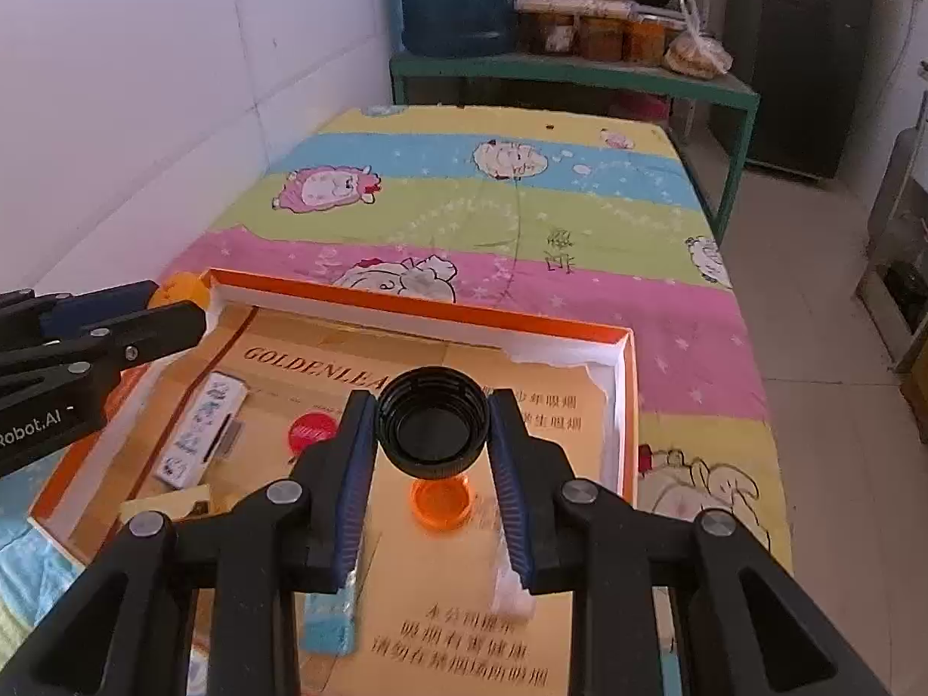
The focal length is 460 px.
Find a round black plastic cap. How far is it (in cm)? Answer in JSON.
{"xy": [432, 415], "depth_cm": 12.6}
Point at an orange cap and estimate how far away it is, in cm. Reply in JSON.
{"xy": [440, 503], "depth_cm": 20.7}
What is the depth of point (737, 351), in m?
0.277
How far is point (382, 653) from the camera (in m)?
0.155
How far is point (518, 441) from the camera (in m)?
0.097
